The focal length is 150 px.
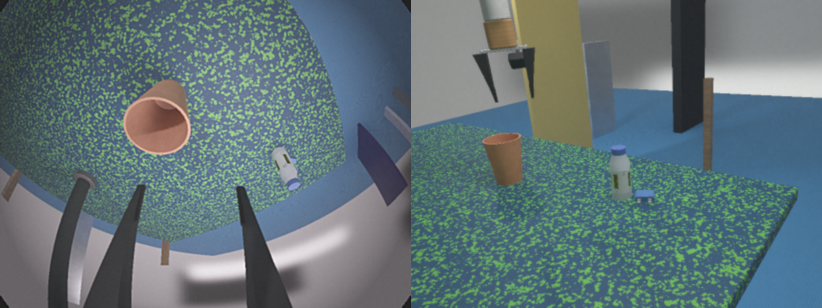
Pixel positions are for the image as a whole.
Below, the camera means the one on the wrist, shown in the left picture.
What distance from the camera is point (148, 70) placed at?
0.754 feet

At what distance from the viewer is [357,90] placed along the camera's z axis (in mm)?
831

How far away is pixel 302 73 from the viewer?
23.6 centimetres

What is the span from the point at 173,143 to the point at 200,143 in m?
0.136

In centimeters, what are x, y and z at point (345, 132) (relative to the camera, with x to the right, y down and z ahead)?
(150.8, -22.9, 117.5)

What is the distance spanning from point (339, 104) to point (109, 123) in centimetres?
159.4

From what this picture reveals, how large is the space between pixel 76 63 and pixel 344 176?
9.906ft

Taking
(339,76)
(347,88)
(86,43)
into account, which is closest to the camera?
(86,43)

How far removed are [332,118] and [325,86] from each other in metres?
0.106

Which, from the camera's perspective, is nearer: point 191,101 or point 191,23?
point 191,23

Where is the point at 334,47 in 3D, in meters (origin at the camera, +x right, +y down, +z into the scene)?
(0.918, -0.753, 0.631)

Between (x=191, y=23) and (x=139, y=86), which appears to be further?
(x=139, y=86)

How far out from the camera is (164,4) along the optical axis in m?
0.152

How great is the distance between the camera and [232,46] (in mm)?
209

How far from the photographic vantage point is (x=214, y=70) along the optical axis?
0.239m

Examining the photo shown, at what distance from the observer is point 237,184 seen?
47.9 cm

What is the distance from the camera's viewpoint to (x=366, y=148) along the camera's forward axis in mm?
1091
